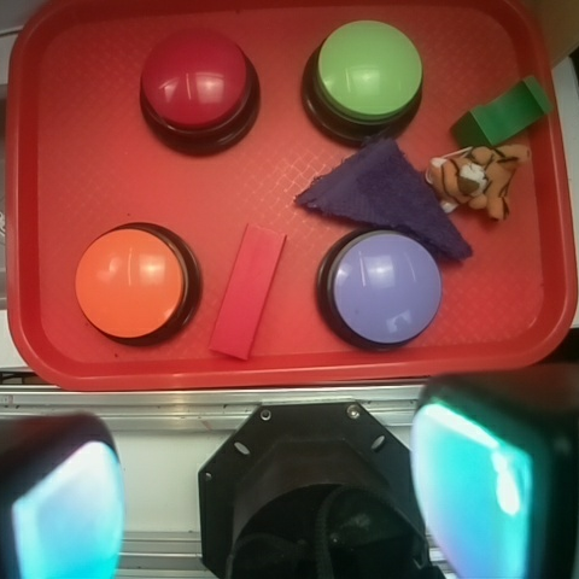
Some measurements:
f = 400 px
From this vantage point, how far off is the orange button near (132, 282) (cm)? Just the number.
25.8
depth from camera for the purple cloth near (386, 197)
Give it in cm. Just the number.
28.0
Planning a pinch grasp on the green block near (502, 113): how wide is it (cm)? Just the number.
3.0
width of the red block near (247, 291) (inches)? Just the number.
1.1
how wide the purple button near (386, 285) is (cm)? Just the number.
8.1
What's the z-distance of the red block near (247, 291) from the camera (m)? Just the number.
0.280
